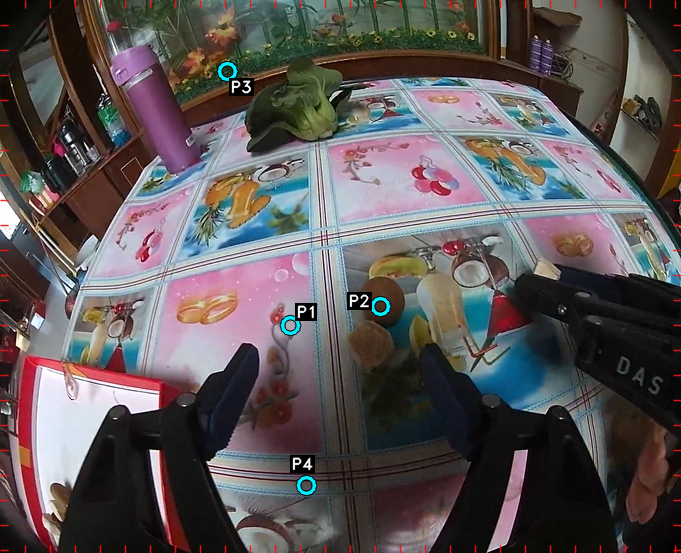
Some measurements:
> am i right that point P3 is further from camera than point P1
yes
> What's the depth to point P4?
around 9.9 centimetres
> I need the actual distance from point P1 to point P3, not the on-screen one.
around 120.5 centimetres
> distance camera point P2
around 13.1 centimetres
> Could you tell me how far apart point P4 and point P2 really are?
around 10.1 centimetres
